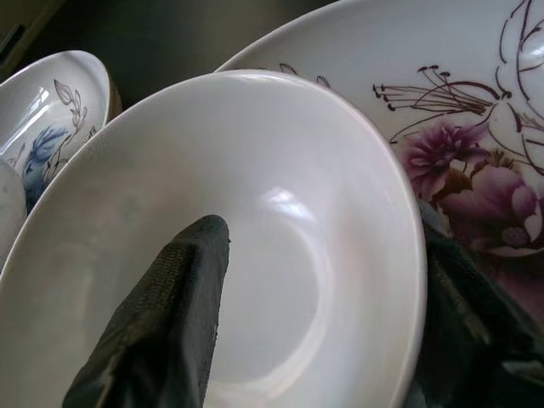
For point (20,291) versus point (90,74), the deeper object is point (90,74).
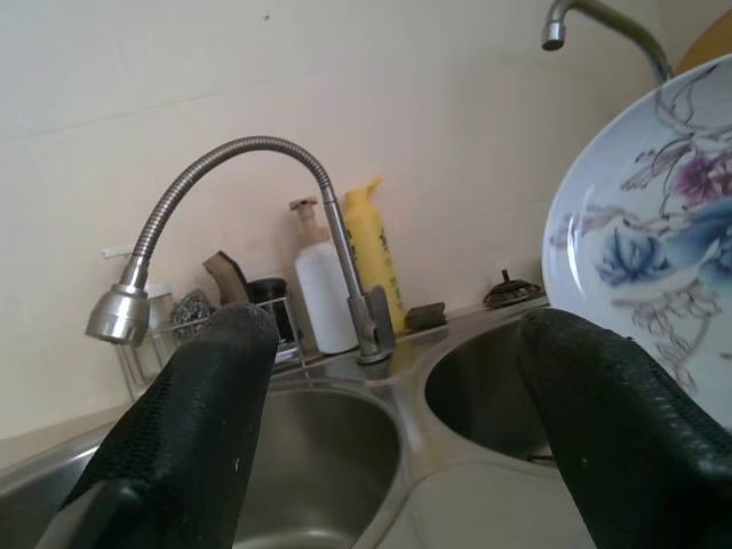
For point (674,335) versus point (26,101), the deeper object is point (26,101).
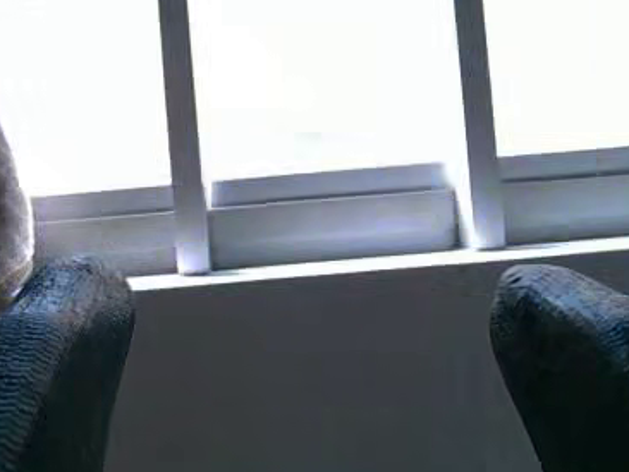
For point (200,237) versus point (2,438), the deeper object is point (200,237).
